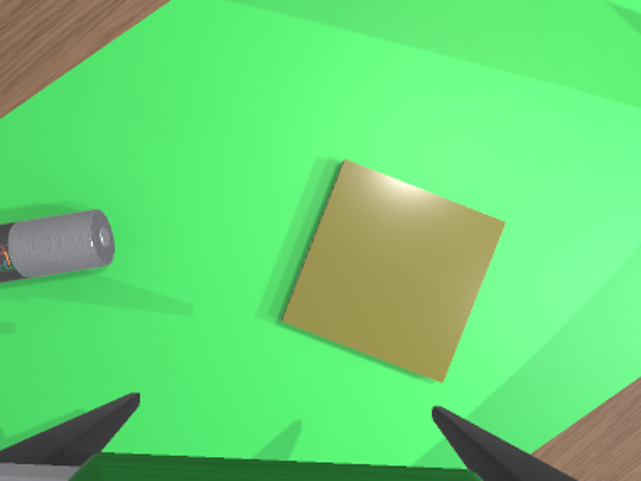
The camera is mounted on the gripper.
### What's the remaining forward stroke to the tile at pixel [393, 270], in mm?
Around 98 mm forward.

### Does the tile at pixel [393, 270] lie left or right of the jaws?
Right!

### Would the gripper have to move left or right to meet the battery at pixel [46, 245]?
It's left for the battery at pixel [46, 245].

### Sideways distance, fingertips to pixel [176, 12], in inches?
For pixel [176, 12]: 2.7 in left.

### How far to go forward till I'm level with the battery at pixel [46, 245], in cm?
I'd say 6.9 cm.

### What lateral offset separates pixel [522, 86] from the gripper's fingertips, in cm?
Something like 14.5 cm right.

